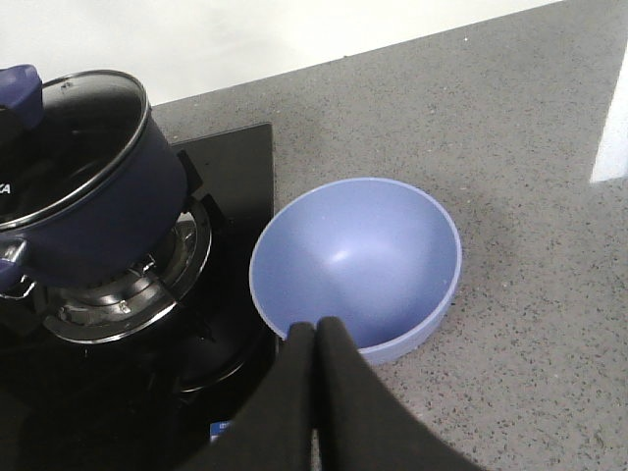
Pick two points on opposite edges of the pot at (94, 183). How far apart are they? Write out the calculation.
Actual size ~ 18.0 cm
Edges: (93, 71), (93, 283)
Apparent size = 283 - 71 = 212 px
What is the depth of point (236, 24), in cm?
58.9
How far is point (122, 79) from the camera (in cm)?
40.0
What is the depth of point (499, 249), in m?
0.40
